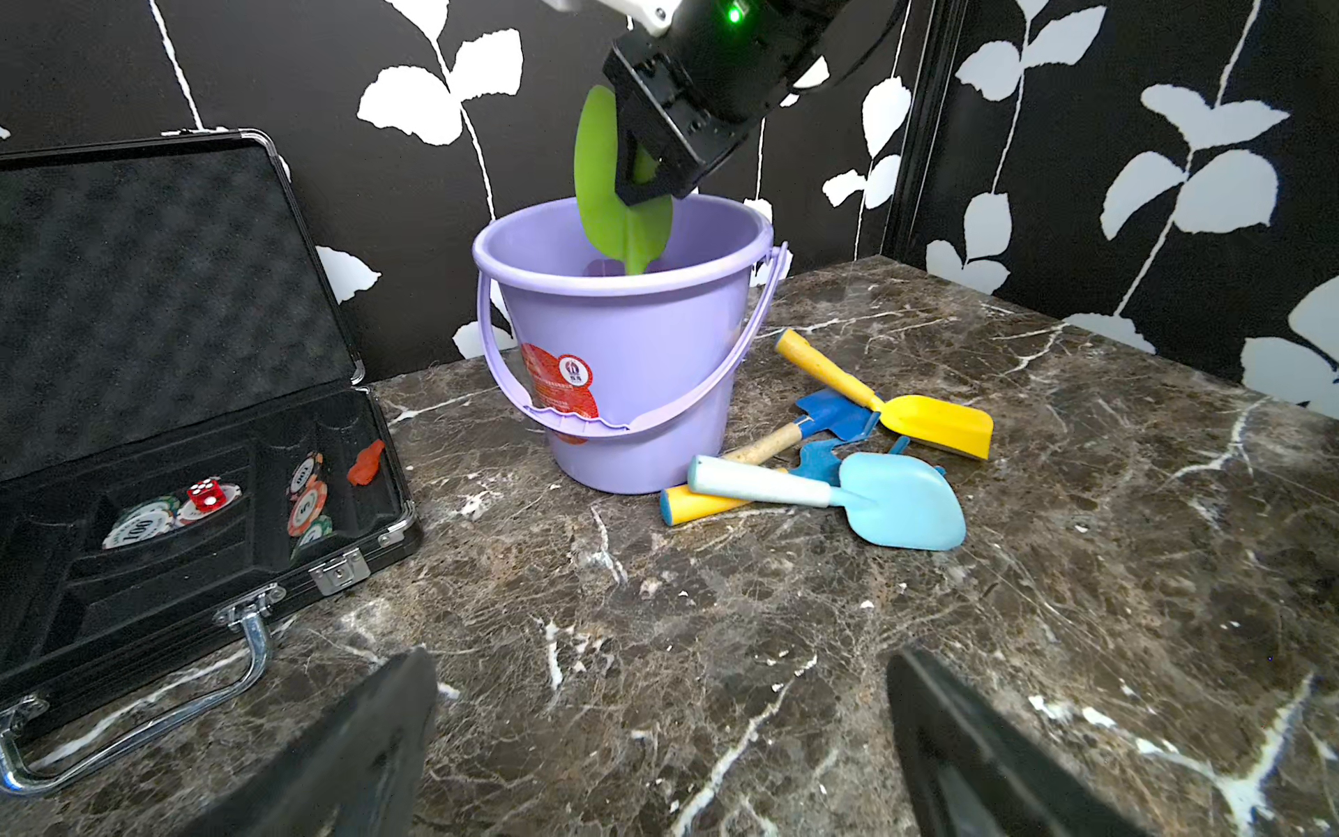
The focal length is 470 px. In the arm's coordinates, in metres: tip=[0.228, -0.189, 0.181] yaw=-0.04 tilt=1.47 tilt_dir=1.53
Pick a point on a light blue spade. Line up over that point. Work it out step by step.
Light blue spade: at (899, 499)
Where the gripper would land: below the picture
Gap right in the picture ≈ 0.178 m
Gap up in the picture ≈ 0.205 m
Picture right, in the arm's axes = (cos(yaw), sin(yaw)) = (cos(-0.04), sin(-0.04)) = (0.999, -0.040)
Picture up, in the arm's axes = (-sin(yaw), cos(yaw)) = (0.040, 0.999)
Move = gap right × picture right + gap up × picture up = 0.178 × (0.999, -0.040) + 0.205 × (0.040, 0.999) = (0.186, 0.198) m
Goal = tip + move = (0.228, -0.189) + (0.186, 0.198) = (0.414, 0.009) m
Length of the move = √(0.186² + 0.198²) = 0.272 m
Lined up already (within 0.02 m)? 0.272 ≥ 0.02, so no
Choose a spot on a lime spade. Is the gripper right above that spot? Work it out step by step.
Lime spade: at (608, 181)
Where the gripper would land: below the picture
Gap right in the picture ≈ -0.029 m
Gap up in the picture ≈ 0.276 m
Picture right, in the arm's axes = (cos(yaw), sin(yaw)) = (cos(-0.04), sin(-0.04)) = (0.999, -0.040)
Picture up, in the arm's axes = (-sin(yaw), cos(yaw)) = (0.040, 0.999)
Move = gap right × picture right + gap up × picture up = -0.029 × (0.999, -0.040) + 0.276 × (0.040, 0.999) = (-0.018, 0.277) m
Goal = tip + move = (0.228, -0.189) + (-0.018, 0.277) = (0.210, 0.088) m
Length of the move = √((-0.018)² + 0.277²) = 0.278 m
Lined up (within 0.02 m)? 0.278 ≥ 0.02, so no
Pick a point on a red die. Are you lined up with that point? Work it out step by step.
Red die: at (203, 493)
Where the gripper would land: below the picture
Gap right in the picture ≈ -0.342 m
Gap up in the picture ≈ 0.211 m
Picture right, in the arm's axes = (cos(yaw), sin(yaw)) = (cos(-0.04), sin(-0.04)) = (0.999, -0.040)
Picture up, in the arm's axes = (-sin(yaw), cos(yaw)) = (0.040, 0.999)
Move = gap right × picture right + gap up × picture up = -0.342 × (0.999, -0.040) + 0.211 × (0.040, 0.999) = (-0.333, 0.224) m
Goal = tip + move = (0.228, -0.189) + (-0.333, 0.224) = (-0.105, 0.035) m
Length of the move = √((-0.333)² + 0.224²) = 0.401 m
Lined up (within 0.02 m)? 0.401 ≥ 0.02, so no
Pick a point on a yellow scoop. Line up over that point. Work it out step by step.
Yellow scoop: at (935, 425)
Where the gripper would land: below the picture
Gap right in the picture ≈ 0.241 m
Gap up in the picture ≈ 0.283 m
Picture right, in the arm's axes = (cos(yaw), sin(yaw)) = (cos(-0.04), sin(-0.04)) = (0.999, -0.040)
Picture up, in the arm's axes = (-sin(yaw), cos(yaw)) = (0.040, 0.999)
Move = gap right × picture right + gap up × picture up = 0.241 × (0.999, -0.040) + 0.283 × (0.040, 0.999) = (0.252, 0.273) m
Goal = tip + move = (0.228, -0.189) + (0.252, 0.273) = (0.480, 0.084) m
Length of the move = √(0.252² + 0.273²) = 0.372 m
Lined up already (within 0.02 m)? 0.372 ≥ 0.02, so no
